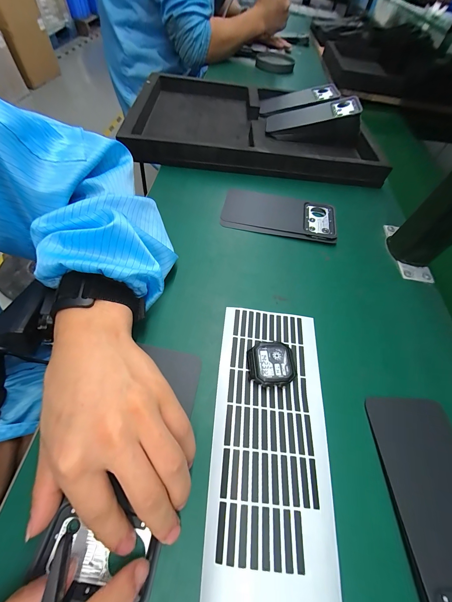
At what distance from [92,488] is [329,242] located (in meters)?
0.33

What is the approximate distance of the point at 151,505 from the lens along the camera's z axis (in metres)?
0.14

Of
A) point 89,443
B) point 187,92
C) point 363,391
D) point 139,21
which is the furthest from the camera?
point 139,21

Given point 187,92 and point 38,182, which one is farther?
point 187,92

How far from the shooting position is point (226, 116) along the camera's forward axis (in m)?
0.50

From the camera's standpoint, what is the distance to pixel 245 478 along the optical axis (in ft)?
0.57

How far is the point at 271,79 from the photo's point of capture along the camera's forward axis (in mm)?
717

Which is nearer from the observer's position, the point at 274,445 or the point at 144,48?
the point at 274,445

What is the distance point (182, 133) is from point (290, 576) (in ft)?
1.97

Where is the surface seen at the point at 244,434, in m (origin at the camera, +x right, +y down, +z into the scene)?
(0.015, 0.106, 0.192)

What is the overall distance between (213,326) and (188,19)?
31.03 inches

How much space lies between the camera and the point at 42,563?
14.6 centimetres

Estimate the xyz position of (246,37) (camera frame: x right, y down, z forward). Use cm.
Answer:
(6.5, -84.8, 77.6)

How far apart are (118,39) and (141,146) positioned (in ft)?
1.99

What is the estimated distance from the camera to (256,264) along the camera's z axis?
0.30 metres

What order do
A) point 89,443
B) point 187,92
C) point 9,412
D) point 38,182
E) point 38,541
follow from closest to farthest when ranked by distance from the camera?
point 89,443 → point 38,541 → point 38,182 → point 9,412 → point 187,92

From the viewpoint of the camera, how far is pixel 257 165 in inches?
15.31

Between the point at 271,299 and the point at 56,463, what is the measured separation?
218mm

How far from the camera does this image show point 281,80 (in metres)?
0.69

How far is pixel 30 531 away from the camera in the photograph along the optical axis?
14.7 centimetres

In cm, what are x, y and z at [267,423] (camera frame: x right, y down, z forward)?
(3.4, 10.2, 20.0)

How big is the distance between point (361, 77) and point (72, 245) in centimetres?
70.2

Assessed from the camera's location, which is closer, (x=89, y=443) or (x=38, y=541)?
(x=89, y=443)
